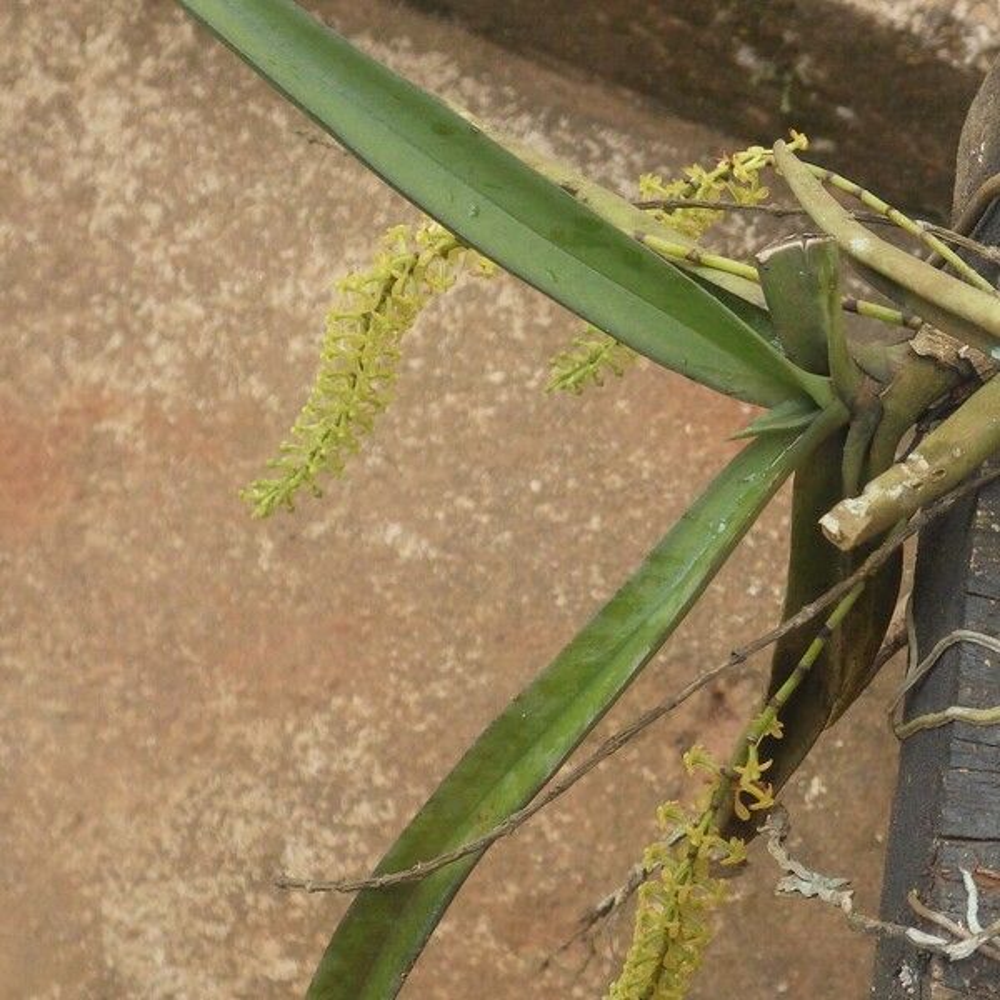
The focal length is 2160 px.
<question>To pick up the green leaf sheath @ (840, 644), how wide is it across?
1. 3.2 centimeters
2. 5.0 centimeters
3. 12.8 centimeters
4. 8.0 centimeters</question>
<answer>1.</answer>
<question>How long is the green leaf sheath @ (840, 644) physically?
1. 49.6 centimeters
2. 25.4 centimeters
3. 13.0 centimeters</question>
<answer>3.</answer>
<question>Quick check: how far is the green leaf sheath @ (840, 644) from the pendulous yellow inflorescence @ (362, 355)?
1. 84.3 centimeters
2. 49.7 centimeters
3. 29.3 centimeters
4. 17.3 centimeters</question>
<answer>4.</answer>
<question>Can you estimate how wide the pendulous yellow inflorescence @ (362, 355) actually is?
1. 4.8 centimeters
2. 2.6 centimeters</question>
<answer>2.</answer>
